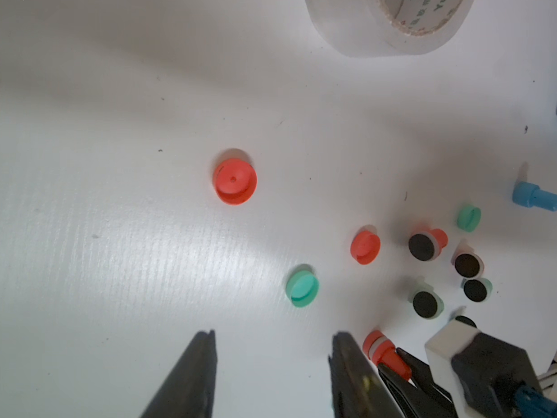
**Question:** Suppose someone exchanges the positions of the blue stamp and the lone red cap at (236, 182); where would the lone red cap at (236, 182) sit relative to the blue stamp in the photo, left or right?
**Answer:** right

**Question:** If columns are counted from the image's left edge, is the blue stamp's column number minus the lone red cap at (236, 182)'s negative or positive?
**Answer:** positive

